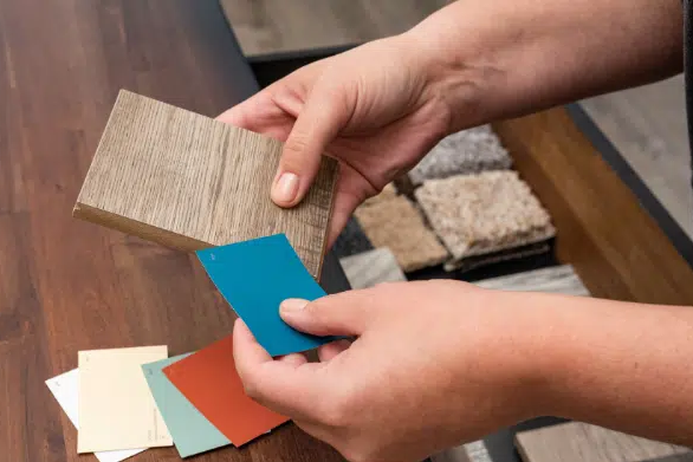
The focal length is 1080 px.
### How much does the flooring sample near 196,182 measure along its longest side?
About 14.1 centimeters.

### How wide is the cream color swatch near 118,401, so I know how far to open the claw?
It measures about 5.8 centimeters.

### What is the true length of the orange color swatch near 221,392, not its size in pixels?
Maybe 6.2 centimeters.

### Is the flooring sample near 196,182 more than 4 centimeters wide, edge to edge?
Yes.

### How long would a straight line from the orange color swatch near 221,392 to the cream color swatch near 118,401 be?
roughly 6.0 centimeters

